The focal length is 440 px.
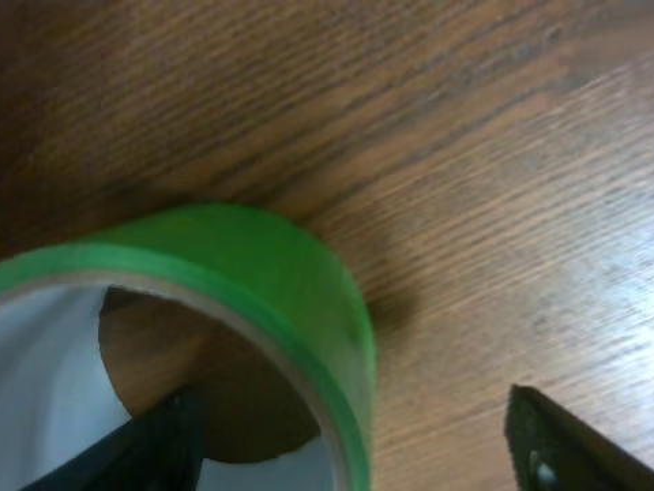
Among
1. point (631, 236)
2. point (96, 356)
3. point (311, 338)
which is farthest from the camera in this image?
point (96, 356)

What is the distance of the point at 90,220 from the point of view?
13.0cm

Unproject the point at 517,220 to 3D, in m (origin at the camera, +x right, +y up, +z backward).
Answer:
(0.051, 0.007, -0.115)

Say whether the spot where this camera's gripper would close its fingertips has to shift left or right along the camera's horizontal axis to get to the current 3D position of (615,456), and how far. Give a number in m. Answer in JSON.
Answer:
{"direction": "right", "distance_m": 0.035}

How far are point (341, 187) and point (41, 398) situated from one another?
91mm

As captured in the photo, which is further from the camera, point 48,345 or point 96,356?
point 96,356

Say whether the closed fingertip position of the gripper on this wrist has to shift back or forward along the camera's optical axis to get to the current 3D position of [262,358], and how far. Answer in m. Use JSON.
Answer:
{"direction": "forward", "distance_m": 0.038}

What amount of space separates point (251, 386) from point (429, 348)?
55 mm

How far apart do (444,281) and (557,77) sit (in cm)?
6.0

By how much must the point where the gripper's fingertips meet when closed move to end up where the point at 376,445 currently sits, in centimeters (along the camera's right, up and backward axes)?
(0.9, -2.7, -4.1)

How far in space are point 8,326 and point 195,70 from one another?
0.237ft

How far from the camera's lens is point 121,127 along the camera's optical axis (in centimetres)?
12.3

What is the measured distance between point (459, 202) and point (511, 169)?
0.02 meters

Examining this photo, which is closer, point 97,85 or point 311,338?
point 311,338

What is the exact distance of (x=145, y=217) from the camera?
0.13m

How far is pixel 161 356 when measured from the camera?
0.14 meters

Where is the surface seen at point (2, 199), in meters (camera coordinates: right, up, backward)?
(-0.092, 0.013, -0.132)

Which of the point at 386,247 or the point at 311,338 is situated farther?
the point at 386,247

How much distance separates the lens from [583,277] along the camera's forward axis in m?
0.12

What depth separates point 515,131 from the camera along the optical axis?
0.360 ft

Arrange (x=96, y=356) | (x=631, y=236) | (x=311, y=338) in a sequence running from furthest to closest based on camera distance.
(x=96, y=356) > (x=631, y=236) > (x=311, y=338)

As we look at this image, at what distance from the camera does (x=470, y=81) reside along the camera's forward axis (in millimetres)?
108

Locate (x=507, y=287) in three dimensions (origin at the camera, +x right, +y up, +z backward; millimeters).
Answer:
(50, -12, -119)

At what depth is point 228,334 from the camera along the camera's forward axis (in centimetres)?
13.3

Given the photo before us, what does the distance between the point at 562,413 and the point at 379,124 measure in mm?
77

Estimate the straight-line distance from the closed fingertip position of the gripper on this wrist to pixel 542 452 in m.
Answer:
0.04

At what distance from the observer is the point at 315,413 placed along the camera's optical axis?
0.252 ft
